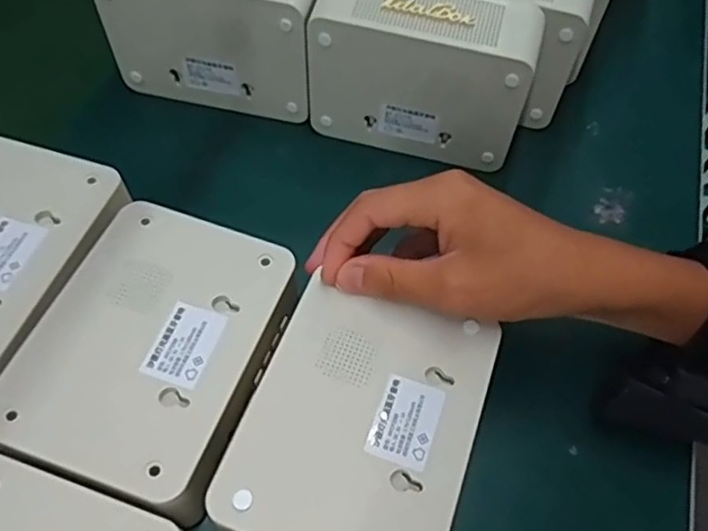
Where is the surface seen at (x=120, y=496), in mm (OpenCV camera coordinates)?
(-99, 98, 274)

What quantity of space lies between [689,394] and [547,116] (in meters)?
0.23

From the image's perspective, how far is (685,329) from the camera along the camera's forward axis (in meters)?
0.31

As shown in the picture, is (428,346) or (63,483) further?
(428,346)

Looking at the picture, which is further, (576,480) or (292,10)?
(292,10)

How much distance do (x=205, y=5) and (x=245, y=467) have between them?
27.5 centimetres

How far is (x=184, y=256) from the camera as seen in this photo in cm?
33.6

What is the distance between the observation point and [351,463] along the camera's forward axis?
28.4 centimetres

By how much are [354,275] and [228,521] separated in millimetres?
126

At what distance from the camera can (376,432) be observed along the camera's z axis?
29.2 centimetres

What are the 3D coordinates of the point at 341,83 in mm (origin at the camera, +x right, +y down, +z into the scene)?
(-8, -120, 415)

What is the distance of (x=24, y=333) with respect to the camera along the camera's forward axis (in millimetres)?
313

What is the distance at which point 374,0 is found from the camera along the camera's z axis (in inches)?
14.86

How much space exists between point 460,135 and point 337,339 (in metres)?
0.18

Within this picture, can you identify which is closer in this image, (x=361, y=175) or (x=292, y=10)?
(x=292, y=10)

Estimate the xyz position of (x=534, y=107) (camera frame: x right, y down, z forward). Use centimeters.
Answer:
(13.0, -11.4, 44.9)

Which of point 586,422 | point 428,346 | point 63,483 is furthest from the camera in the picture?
point 586,422

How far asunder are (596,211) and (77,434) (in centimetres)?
34.3

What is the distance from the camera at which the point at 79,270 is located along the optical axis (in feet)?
1.09

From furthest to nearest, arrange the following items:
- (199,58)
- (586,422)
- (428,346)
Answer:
1. (199,58)
2. (586,422)
3. (428,346)

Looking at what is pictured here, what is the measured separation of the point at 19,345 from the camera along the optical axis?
308 millimetres

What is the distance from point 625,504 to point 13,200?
366 mm

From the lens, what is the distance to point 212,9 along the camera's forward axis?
391 millimetres
